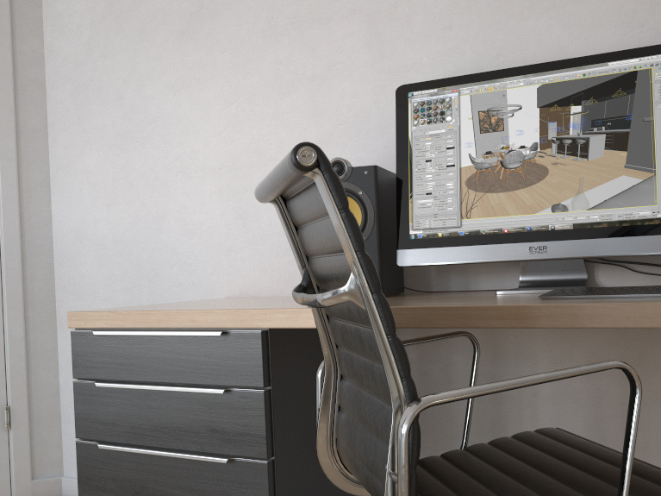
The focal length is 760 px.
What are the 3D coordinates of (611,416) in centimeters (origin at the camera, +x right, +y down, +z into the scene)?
(68, 41, 181)

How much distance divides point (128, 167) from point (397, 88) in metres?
1.17

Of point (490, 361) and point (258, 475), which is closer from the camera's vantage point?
point (258, 475)

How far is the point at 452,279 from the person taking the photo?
2.04 meters

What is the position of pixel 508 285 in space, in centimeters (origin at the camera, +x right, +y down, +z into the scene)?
(46, 10, 195)

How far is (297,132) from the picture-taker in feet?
7.59

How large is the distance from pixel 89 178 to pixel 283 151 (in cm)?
88

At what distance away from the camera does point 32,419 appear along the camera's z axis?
2.90m

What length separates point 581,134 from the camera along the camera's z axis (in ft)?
5.61

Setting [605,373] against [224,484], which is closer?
[224,484]

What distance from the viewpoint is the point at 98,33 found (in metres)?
2.79

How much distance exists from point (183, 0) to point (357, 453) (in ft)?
5.98

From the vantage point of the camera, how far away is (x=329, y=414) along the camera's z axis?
142 centimetres

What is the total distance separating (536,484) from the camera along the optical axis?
1.23 metres

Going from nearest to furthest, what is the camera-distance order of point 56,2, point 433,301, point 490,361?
point 433,301
point 490,361
point 56,2

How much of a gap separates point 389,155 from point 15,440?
1802 millimetres

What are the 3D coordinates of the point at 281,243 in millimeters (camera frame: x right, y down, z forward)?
(-149, -13, 2350)

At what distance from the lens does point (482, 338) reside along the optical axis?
199 cm

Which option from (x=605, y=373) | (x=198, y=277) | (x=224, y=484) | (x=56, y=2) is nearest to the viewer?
(x=224, y=484)

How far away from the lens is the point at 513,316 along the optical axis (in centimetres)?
133

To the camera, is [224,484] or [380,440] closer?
[380,440]

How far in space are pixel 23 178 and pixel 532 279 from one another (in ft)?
6.50

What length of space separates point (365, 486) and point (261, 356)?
18.6 inches
